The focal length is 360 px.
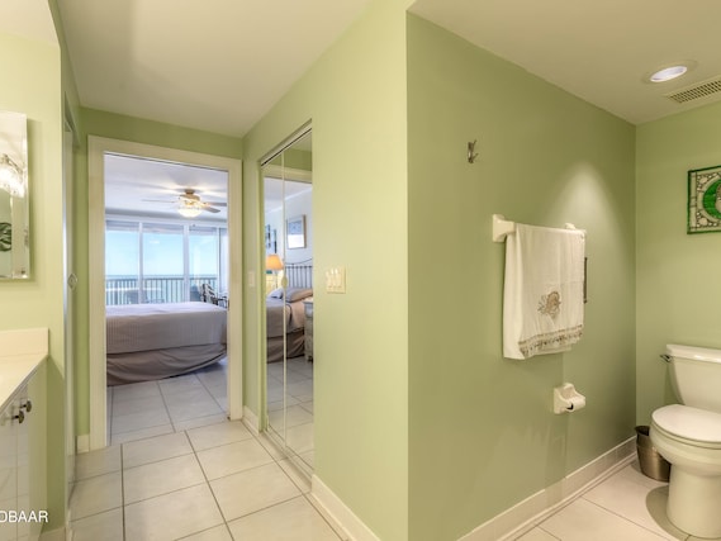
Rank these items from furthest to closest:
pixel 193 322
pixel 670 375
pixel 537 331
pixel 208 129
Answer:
1. pixel 193 322
2. pixel 208 129
3. pixel 670 375
4. pixel 537 331

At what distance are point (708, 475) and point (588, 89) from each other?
1955mm

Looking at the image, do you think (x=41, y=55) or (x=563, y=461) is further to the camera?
(x=563, y=461)

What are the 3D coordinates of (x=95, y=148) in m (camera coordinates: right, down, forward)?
(-1.80, -0.83, 2.39)

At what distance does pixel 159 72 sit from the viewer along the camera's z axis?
1.96 metres

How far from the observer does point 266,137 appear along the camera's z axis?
2446 mm

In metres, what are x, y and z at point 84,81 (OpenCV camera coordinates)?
(-1.60, -1.09, 2.04)

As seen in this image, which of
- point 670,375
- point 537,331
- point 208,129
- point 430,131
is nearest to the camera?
point 430,131

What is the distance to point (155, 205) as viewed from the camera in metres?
6.39

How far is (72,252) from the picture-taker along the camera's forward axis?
231 centimetres

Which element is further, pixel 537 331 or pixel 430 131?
pixel 537 331

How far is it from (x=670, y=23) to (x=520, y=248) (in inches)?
41.0

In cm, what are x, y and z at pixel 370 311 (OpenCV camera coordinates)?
(4, 17, 151)

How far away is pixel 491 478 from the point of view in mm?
1587

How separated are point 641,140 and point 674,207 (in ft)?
1.61

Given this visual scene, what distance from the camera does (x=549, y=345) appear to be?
1.72m

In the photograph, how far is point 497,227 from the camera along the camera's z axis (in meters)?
1.59

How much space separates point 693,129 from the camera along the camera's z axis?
7.23ft

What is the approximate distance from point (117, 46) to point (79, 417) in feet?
7.59

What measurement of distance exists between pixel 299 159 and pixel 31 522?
202cm

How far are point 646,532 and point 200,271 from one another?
8032 millimetres

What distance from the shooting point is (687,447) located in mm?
1664

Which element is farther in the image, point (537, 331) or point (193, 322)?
point (193, 322)
